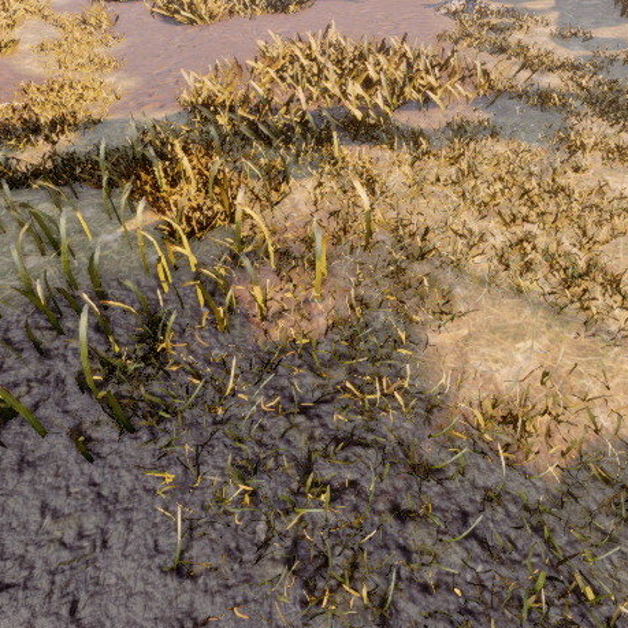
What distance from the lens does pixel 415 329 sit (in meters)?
5.03

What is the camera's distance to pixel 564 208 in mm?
6636

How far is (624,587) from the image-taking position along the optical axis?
3102 millimetres

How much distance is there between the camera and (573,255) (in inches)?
228

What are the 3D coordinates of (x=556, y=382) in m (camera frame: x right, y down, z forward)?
(2.52, 0.70, 4.36)

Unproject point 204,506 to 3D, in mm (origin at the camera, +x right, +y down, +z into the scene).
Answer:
(-865, 1551, 3794)

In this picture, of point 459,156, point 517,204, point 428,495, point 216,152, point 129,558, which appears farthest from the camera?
point 216,152

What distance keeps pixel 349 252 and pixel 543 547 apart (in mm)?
3918

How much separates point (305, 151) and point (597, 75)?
29.3 ft

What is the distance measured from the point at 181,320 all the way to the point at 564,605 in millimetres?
4465

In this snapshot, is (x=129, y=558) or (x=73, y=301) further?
(x=73, y=301)

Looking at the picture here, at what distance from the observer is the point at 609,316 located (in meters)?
4.89

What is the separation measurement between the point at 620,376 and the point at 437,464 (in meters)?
2.35

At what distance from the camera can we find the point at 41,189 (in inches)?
305

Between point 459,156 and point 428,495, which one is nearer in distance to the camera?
point 428,495

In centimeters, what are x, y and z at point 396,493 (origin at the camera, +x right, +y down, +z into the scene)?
(71, 149, 374)

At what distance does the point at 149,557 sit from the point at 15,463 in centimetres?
159

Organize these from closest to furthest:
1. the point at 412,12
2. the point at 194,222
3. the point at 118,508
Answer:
the point at 118,508 < the point at 194,222 < the point at 412,12

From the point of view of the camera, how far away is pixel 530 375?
4.20 meters

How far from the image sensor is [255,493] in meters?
3.84

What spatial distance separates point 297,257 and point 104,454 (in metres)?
2.90

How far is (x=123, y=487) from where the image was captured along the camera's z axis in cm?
396

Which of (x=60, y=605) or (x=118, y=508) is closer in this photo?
(x=60, y=605)
